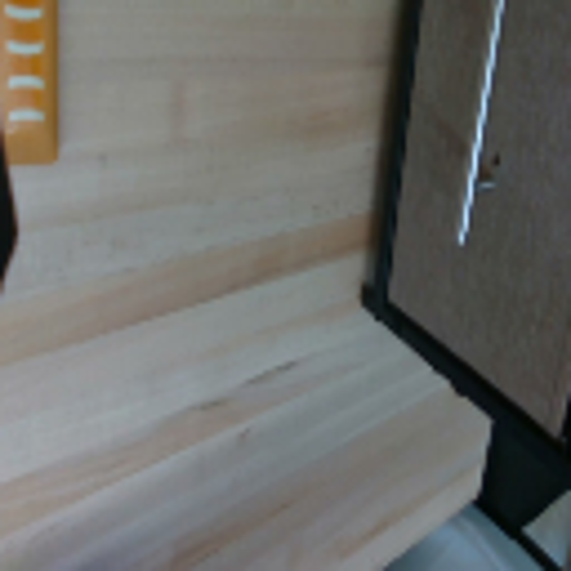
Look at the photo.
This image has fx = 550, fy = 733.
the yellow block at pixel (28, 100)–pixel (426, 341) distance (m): 0.387
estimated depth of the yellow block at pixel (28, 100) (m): 0.350
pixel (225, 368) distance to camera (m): 0.522
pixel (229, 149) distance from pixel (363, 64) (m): 0.153
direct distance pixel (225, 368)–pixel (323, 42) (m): 0.241
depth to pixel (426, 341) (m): 0.554
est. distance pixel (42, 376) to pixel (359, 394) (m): 0.358
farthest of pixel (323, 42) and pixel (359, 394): pixel (359, 394)
